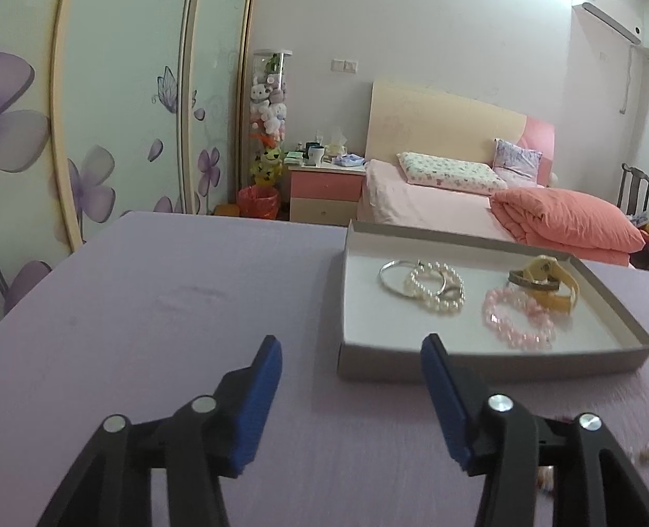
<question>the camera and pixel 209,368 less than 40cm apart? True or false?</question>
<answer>True</answer>
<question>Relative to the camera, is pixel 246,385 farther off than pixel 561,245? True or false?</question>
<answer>False</answer>
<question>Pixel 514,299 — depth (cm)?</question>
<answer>30.0cm</answer>
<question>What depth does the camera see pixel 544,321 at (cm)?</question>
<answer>25.9cm</answer>
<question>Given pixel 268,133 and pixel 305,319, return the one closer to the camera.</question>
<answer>Pixel 305,319</answer>
